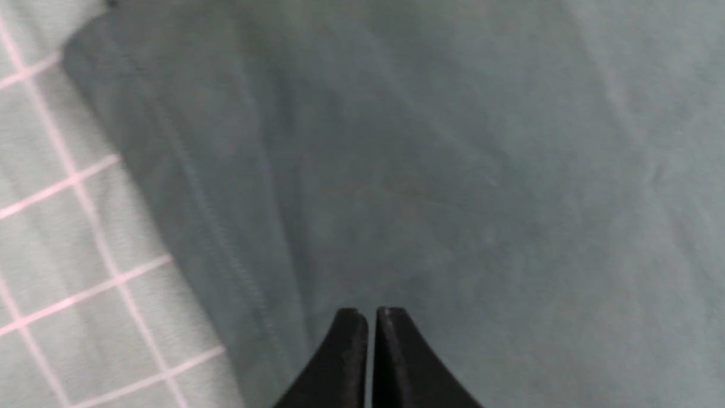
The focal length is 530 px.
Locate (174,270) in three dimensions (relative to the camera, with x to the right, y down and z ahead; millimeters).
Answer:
(-70, 25, 201)

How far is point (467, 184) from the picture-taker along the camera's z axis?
19.0 cm

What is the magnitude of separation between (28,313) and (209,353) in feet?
0.24

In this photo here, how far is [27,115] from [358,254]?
0.427ft

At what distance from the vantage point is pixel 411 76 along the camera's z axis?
184mm

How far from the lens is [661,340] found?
19.1cm

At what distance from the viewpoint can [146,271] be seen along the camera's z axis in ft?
0.66

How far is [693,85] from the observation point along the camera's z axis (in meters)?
0.17

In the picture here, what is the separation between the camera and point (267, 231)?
19.5 cm

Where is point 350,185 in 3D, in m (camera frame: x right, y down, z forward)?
(-0.004, -0.007, 0.192)

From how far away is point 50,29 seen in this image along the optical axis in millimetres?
189

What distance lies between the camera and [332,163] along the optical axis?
0.19 metres

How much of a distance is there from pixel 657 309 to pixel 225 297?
0.511 feet

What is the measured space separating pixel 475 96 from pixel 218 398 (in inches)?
5.88

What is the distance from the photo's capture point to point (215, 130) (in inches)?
7.47

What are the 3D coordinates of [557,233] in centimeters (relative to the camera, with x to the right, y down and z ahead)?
(6.9, 1.0, 18.9)

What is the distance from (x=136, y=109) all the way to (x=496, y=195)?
0.13 meters

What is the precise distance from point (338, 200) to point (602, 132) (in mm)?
93
